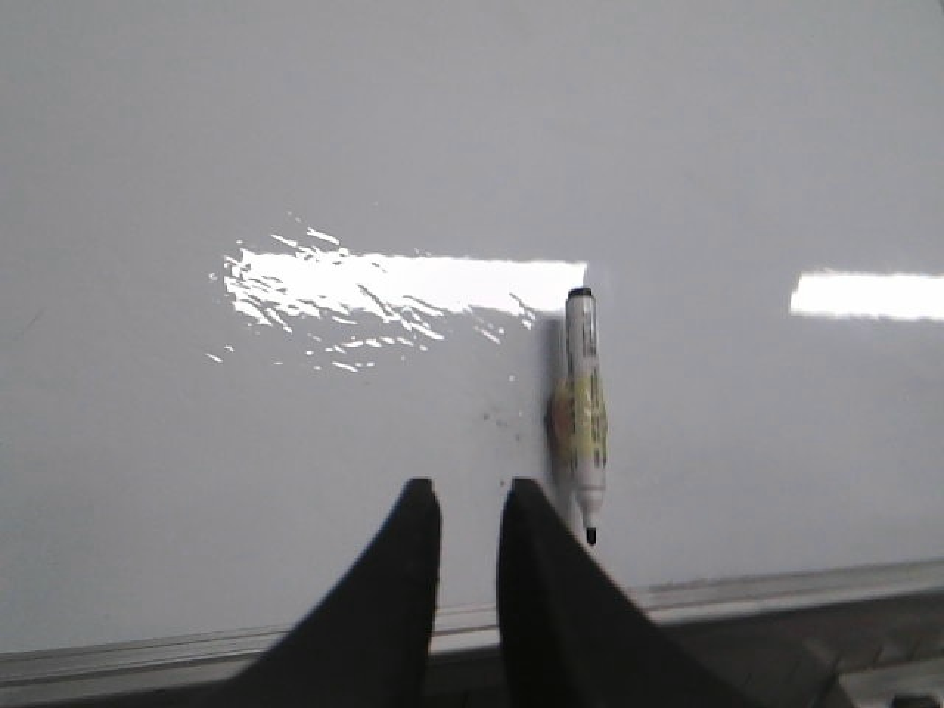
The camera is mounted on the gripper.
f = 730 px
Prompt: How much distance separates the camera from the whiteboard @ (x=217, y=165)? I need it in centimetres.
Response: 35.2 cm

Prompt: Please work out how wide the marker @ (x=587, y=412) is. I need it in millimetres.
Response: 17 mm

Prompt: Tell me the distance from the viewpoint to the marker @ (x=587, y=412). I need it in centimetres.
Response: 34.9 cm

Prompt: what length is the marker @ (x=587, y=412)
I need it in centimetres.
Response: 12.6 cm

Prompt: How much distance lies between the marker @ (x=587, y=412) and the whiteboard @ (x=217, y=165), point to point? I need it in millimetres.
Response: 214 mm

